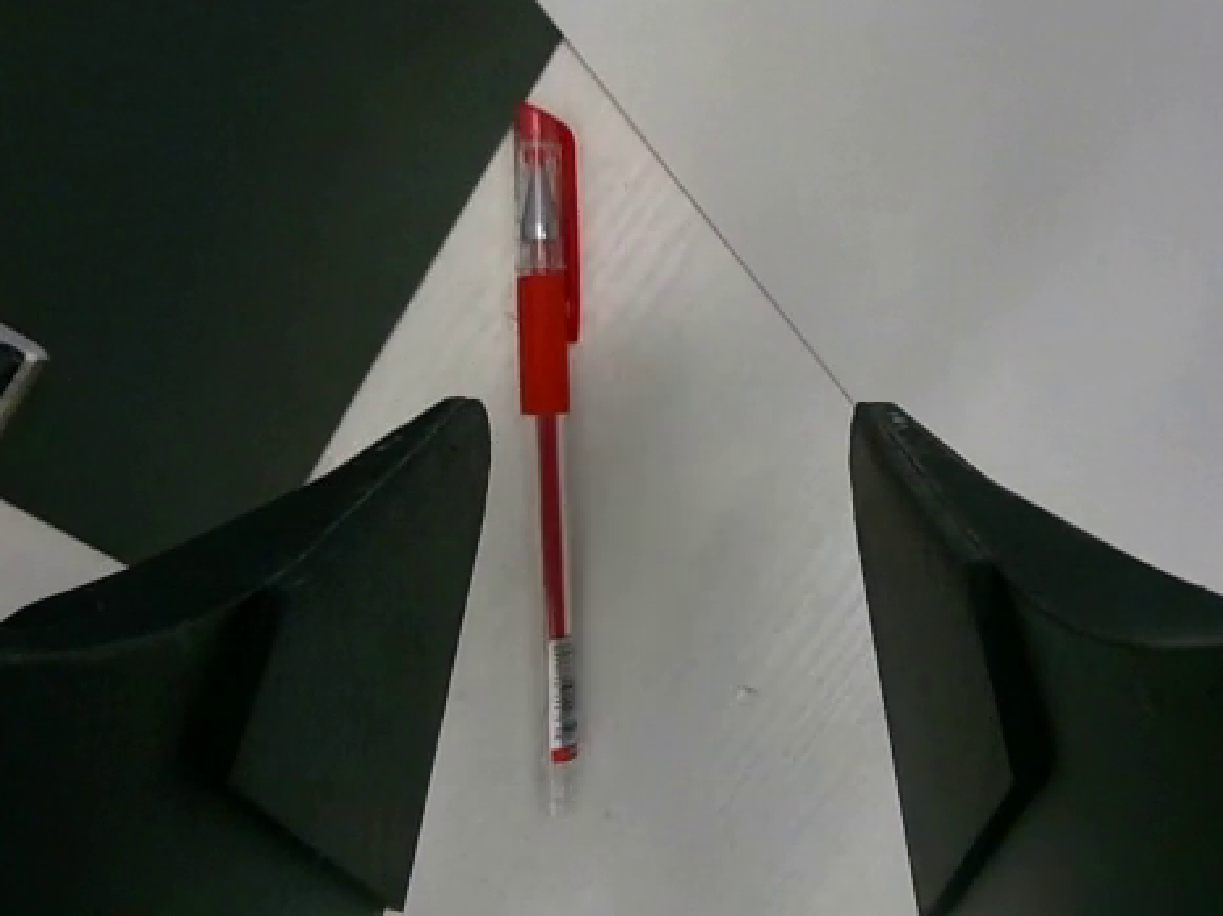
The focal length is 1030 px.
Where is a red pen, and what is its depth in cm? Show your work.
Location: (544, 145)
Opposite edges: (547, 114), (547, 759)
Span in pixels = 759 - 114 = 645 px
True span ≈ 13.6 cm
Distance from the camera = focal length · true span / span in pixels = 1030 · 13.6 / 645 = 21.7 cm
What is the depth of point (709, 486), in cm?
22.2
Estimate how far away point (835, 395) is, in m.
0.225
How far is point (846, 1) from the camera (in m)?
0.229
